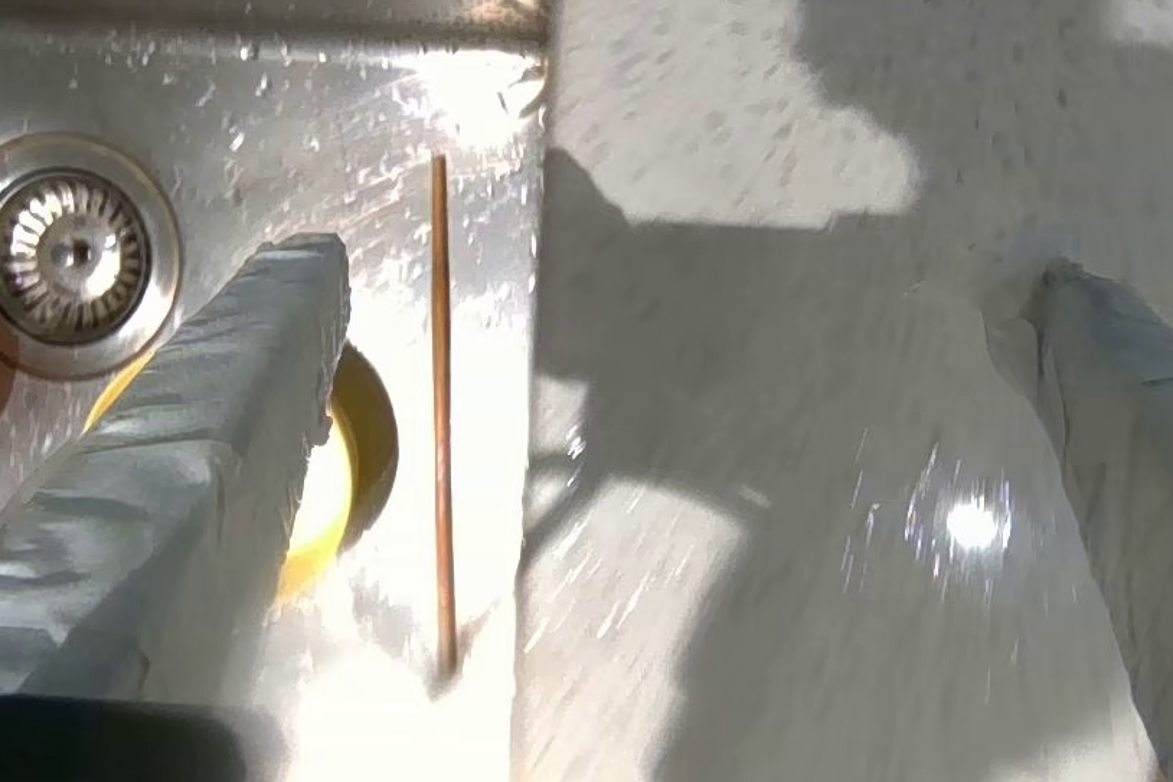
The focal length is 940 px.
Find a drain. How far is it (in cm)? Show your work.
Location: (62, 239)
Opposite edges: (61, 134), (61, 378)
Size in the image = 378 - 134 = 244 px
Real size ~ 12.1 cm
Distance from the camera = focal length * real size / size in the image = 940 * 12.1 / 244 = 46.6 cm
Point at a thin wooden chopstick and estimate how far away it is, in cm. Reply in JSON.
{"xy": [441, 210], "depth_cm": 43.6}
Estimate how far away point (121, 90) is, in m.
0.455
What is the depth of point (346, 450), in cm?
42.7
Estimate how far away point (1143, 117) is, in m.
0.210
